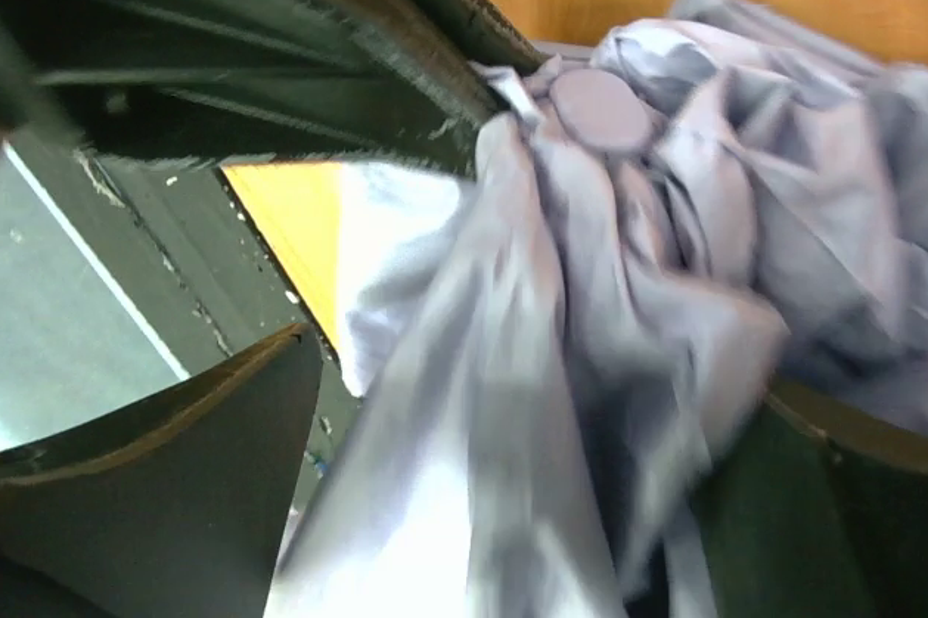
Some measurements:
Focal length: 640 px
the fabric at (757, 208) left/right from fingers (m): right by 0.053
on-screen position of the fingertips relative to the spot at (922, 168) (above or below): below
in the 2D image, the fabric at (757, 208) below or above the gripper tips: above
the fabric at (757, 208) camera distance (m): 0.111
